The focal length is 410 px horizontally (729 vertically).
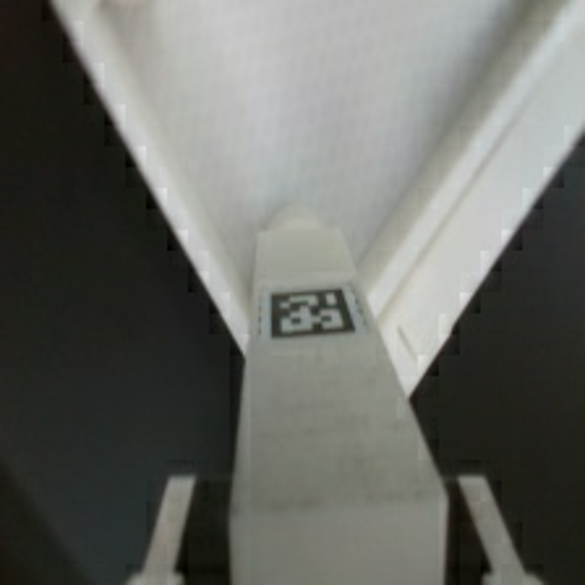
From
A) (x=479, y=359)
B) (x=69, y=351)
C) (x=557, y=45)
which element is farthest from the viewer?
(x=479, y=359)

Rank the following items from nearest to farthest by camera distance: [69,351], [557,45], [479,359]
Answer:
[557,45] → [69,351] → [479,359]

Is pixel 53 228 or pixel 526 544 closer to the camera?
pixel 53 228

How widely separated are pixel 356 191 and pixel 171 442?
0.107 meters

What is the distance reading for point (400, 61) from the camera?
18.0cm

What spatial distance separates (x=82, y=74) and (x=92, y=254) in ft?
0.138

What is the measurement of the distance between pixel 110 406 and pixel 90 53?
0.292 feet

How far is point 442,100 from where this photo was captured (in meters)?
0.184

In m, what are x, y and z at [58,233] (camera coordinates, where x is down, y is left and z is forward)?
(-0.013, 0.101, 0.176)

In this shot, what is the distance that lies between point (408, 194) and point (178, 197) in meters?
0.100

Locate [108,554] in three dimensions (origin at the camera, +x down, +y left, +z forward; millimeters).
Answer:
(71, 89, 196)

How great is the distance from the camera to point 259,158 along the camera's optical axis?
0.587 ft

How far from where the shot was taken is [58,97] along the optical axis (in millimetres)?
169

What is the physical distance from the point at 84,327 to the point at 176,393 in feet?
0.138

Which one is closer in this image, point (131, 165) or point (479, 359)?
point (131, 165)

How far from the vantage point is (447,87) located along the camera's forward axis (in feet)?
0.603

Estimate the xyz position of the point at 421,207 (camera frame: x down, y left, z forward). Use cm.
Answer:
(-1.8, -5.1, 16.9)

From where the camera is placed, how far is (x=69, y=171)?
17.3 centimetres

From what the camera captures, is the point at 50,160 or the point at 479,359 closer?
the point at 50,160

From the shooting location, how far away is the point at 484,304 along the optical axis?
20.0cm

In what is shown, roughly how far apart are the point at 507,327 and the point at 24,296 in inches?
8.73

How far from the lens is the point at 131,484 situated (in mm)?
193

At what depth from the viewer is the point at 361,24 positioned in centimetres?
17.6
